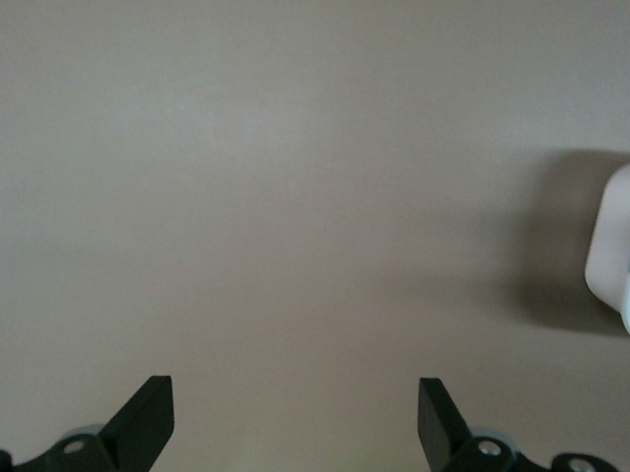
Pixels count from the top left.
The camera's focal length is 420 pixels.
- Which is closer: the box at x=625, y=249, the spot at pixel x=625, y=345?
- The box at x=625, y=249 is closest.
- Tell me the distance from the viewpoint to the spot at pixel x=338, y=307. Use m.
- 0.62 m.
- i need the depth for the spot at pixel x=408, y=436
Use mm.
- The spot at pixel x=408, y=436 sits about 641 mm away.
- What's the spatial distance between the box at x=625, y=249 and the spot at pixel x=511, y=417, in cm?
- They're about 31 cm apart.
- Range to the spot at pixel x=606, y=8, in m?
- Estimated at 0.53 m.
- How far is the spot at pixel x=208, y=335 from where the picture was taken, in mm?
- Approximately 640 mm.
